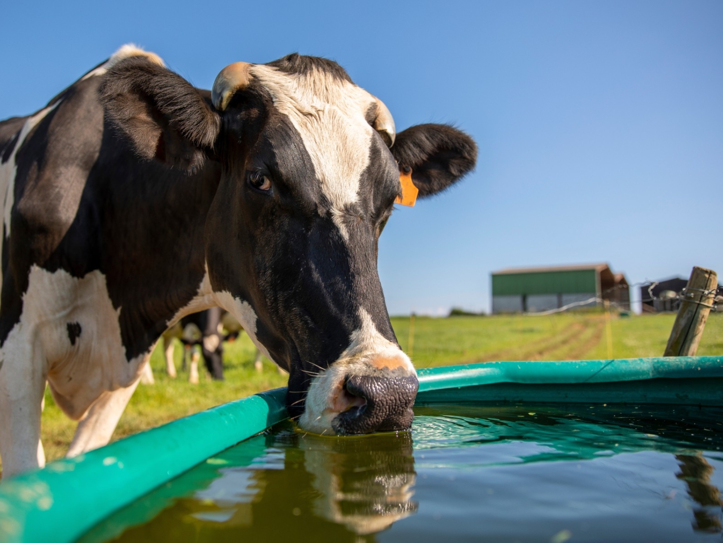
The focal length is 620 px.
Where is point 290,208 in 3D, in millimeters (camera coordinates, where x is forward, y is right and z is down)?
(2376, -273, -242)

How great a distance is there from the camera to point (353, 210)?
234 cm

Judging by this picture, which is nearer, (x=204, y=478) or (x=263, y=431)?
(x=204, y=478)

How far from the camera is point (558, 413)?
2744 millimetres

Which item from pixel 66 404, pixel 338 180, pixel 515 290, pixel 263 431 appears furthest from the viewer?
pixel 515 290

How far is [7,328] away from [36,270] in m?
0.34

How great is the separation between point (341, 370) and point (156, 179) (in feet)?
6.00

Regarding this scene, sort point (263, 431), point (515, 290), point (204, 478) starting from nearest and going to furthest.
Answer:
point (204, 478)
point (263, 431)
point (515, 290)

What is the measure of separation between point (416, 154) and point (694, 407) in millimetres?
1870

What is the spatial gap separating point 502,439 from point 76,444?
289cm

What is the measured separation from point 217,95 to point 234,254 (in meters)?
0.72

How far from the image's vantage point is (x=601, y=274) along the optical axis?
5752cm

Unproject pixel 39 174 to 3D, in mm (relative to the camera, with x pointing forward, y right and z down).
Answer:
(3117, -1668, -499)

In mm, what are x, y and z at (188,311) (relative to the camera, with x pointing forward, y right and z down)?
(3320, -941, 216)

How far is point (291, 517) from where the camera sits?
1.26 meters

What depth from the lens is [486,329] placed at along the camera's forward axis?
27.3 m

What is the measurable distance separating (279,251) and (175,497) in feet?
4.21

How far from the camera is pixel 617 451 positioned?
199 cm

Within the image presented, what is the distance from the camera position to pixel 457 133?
3603 mm

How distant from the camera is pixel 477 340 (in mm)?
20753

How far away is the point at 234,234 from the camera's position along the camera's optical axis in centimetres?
270

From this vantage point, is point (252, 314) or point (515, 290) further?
point (515, 290)

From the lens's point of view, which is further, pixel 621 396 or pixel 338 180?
pixel 621 396
